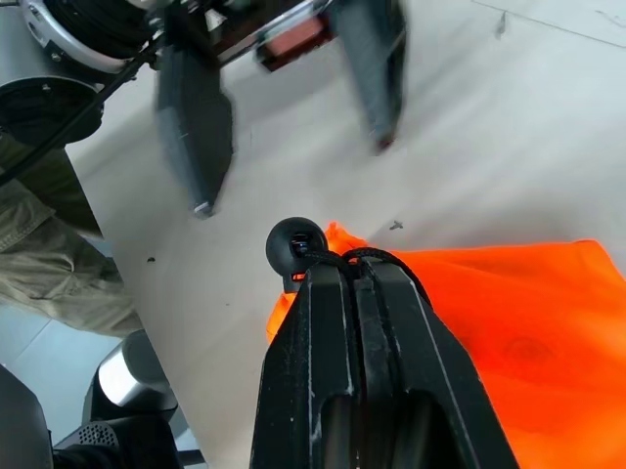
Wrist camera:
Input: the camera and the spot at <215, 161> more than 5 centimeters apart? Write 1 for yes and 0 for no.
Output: 1
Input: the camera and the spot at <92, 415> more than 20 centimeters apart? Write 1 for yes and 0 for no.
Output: 1
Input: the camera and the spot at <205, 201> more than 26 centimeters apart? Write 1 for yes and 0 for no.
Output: 0
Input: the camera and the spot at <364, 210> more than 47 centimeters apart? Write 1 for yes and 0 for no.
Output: 0
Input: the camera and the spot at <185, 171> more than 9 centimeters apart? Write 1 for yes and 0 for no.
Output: 1
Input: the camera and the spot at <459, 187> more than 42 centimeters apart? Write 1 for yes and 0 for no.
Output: 0
